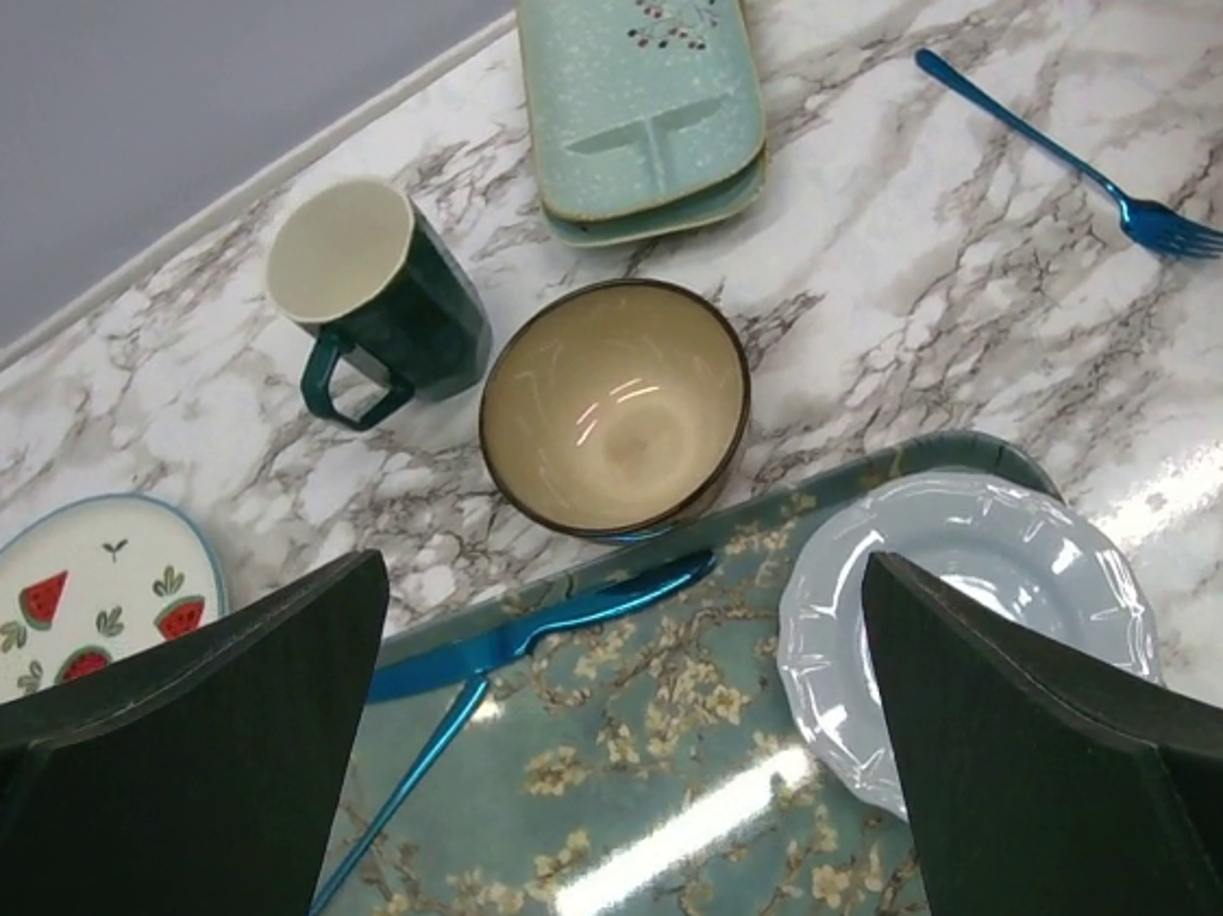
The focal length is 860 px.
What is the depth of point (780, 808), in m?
0.359
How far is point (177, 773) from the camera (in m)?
0.088
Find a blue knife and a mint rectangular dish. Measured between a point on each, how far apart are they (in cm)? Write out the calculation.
Blue knife: pixel (466, 662), depth ≈ 41.9 cm
Mint rectangular dish: pixel (645, 107), depth ≈ 50.8 cm
Difference in the image plane ≈ 32.3 cm
Depth difference = 50.8 − 41.9 = 8.9 cm
Distance = √(difference in the image plane² + depth difference²) = √(32.3² + 8.9²) = 33.5 cm
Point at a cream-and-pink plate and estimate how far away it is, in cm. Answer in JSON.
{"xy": [109, 577], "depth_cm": 50.9}
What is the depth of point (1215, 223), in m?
0.413
